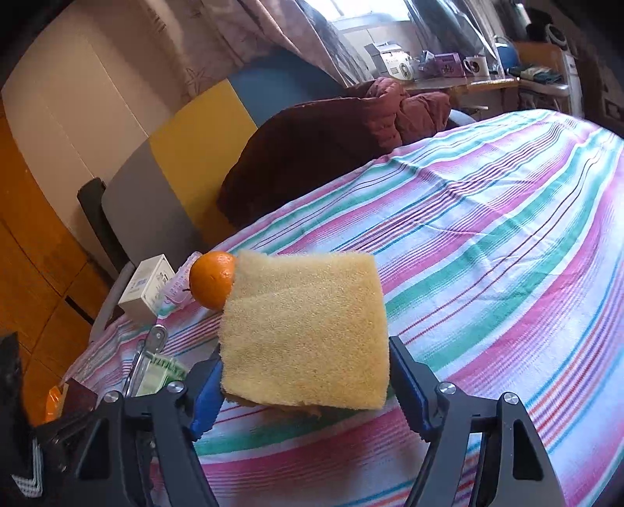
Q: Distance of pixel (183, 360) from the lens?
A) 1.059 metres
B) 0.333 metres
C) 0.187 metres
D) 0.594 metres
A: C) 0.187 metres
Q: From where this photo was taken, how far away is the yellow sponge at (304, 328)?
A) 0.019 metres
B) 0.032 metres
C) 0.054 metres
D) 0.089 metres
A: D) 0.089 metres
Q: Which one is less deep in the scene, pixel (192, 380) or pixel (145, 141)?
A) pixel (145, 141)
B) pixel (192, 380)
A: B) pixel (192, 380)
Q: Tell me which of pixel (511, 309) and pixel (352, 133) is more distant from the lens.
A) pixel (352, 133)
B) pixel (511, 309)
A: A) pixel (352, 133)
Q: How much is the distance from the yellow sponge at (304, 328) to pixel (145, 141)?
A) 0.220 metres
B) 2.139 metres
C) 1.002 metres
D) 0.470 metres
A: C) 1.002 metres
Q: For pixel (346, 105) and pixel (307, 380), whose distance to the camera is larger?
A) pixel (346, 105)
B) pixel (307, 380)
A: A) pixel (346, 105)
Q: What's the distance between pixel (511, 309) and pixel (192, 380)?
A) 0.308 metres
B) 0.084 metres
C) 0.588 metres
D) 0.161 metres
A: D) 0.161 metres
